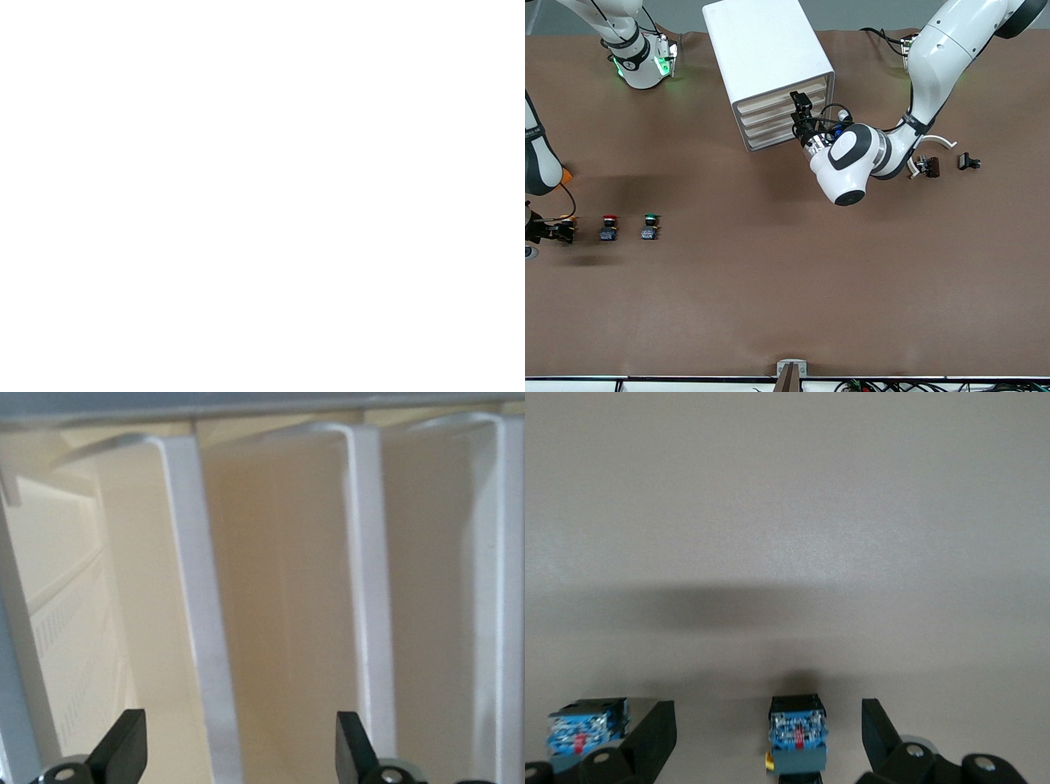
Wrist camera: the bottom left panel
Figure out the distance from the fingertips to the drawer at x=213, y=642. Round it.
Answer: 5 cm
